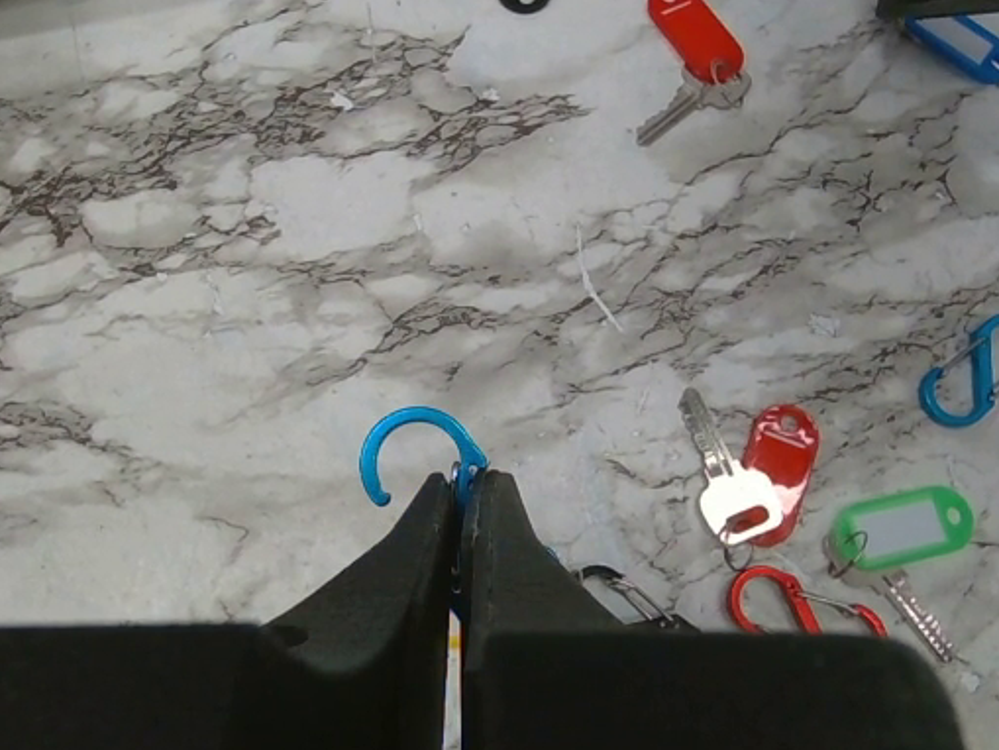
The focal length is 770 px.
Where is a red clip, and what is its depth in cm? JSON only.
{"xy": [799, 599], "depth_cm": 23.9}
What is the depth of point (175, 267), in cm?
26.4
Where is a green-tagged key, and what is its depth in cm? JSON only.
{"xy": [882, 533], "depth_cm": 24.8}
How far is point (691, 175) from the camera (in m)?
0.283
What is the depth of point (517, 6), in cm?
29.7
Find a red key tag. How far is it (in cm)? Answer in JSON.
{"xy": [713, 55], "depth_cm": 29.3}
